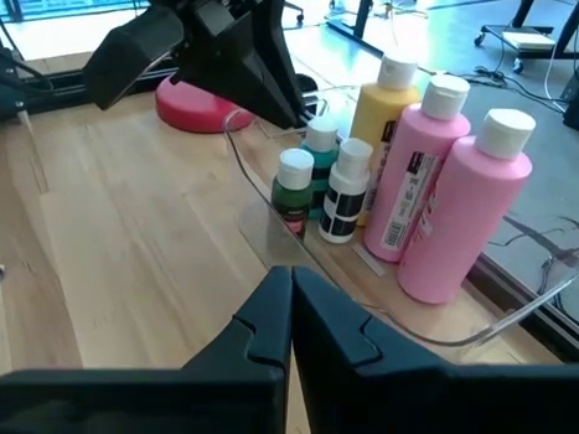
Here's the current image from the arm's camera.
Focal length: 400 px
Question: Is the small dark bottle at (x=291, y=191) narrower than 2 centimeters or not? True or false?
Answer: false

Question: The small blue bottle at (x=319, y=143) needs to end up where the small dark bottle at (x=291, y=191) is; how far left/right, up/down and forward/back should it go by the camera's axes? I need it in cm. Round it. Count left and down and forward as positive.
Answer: [3, 4, -3]

